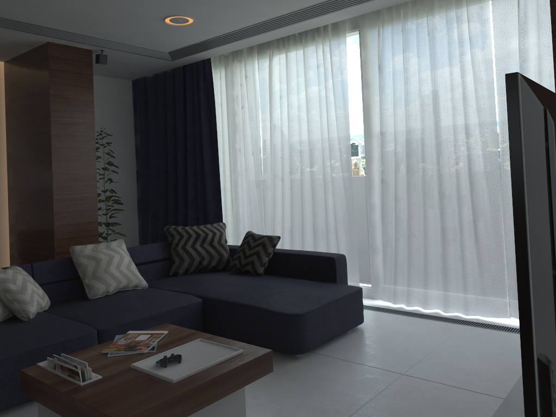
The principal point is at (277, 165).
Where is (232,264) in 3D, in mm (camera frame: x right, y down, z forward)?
(-405, 874, 4236)

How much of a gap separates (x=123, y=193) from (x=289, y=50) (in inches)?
119

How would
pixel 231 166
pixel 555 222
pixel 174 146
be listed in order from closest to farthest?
pixel 555 222 < pixel 231 166 < pixel 174 146

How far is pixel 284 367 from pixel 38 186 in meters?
3.21

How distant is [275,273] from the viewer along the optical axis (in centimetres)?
418

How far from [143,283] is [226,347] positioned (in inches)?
67.4

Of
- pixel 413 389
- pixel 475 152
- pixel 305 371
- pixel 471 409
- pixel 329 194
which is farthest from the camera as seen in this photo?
pixel 329 194

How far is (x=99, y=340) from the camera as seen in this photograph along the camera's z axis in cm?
287

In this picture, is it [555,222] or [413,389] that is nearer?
[555,222]

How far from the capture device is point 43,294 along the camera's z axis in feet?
10.7

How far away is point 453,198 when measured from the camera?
151 inches

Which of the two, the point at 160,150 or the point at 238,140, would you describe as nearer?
the point at 238,140

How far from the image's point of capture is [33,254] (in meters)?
4.83

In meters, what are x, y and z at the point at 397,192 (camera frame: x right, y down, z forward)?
(1.02, 0.23, 4.08)

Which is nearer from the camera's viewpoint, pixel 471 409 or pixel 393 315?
pixel 471 409

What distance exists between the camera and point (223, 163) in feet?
18.0

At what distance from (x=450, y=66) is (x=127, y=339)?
3013mm

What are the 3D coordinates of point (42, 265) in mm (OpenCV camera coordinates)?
(-1728, 731, 3521)

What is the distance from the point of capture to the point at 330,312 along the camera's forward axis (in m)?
3.24

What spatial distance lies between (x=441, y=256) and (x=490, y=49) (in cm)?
165

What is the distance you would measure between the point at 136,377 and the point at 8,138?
412 centimetres

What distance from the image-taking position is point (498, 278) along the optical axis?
3.59 metres

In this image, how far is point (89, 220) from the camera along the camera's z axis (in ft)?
15.8
